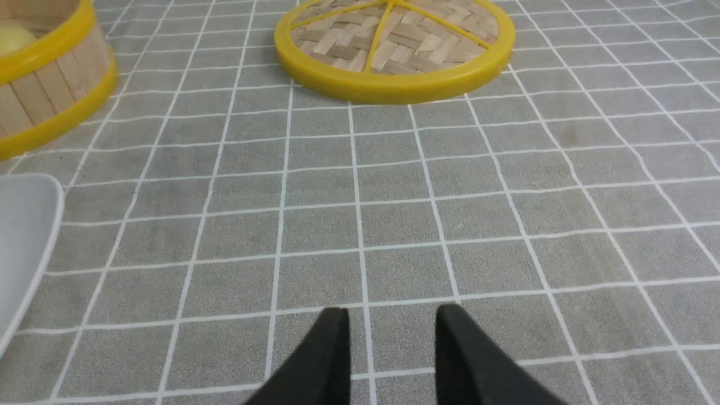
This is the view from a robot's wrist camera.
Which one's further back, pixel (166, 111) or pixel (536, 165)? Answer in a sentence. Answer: Depth comparison of pixel (166, 111) and pixel (536, 165): the farther is pixel (166, 111).
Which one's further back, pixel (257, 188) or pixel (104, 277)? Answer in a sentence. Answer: Depth comparison of pixel (257, 188) and pixel (104, 277): the farther is pixel (257, 188).
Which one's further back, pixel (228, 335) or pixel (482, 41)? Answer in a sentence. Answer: Depth comparison of pixel (228, 335) and pixel (482, 41): the farther is pixel (482, 41).
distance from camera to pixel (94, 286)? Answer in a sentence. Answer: Seen from the camera, pixel (94, 286) lies at a depth of 28.6 centimetres.
